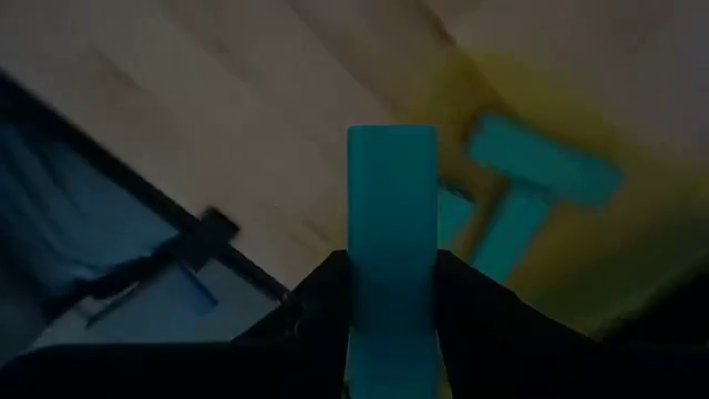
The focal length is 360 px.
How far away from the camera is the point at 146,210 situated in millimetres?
261

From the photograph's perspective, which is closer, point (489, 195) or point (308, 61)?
point (308, 61)

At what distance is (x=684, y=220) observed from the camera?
19.1cm

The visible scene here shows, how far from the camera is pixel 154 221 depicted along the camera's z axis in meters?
0.267

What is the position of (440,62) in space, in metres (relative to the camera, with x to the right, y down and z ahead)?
(0.040, -0.067, 0.172)

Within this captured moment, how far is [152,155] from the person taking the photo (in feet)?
0.755

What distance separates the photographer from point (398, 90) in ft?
0.598

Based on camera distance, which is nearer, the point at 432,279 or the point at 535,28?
the point at 432,279

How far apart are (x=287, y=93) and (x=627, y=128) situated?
172 mm

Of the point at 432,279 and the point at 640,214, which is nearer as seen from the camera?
the point at 432,279

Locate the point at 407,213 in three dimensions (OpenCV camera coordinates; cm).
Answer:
(1.2, 0.3, 8.8)

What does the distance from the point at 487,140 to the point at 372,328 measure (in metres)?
0.127

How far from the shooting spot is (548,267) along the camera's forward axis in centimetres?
22.2

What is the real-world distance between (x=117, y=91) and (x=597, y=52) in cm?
25.4

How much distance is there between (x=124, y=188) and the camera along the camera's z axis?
256 millimetres

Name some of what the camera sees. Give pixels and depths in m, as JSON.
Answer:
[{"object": "cyan oblong block", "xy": [390, 239], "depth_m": 0.089}]

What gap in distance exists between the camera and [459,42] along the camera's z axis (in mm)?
166
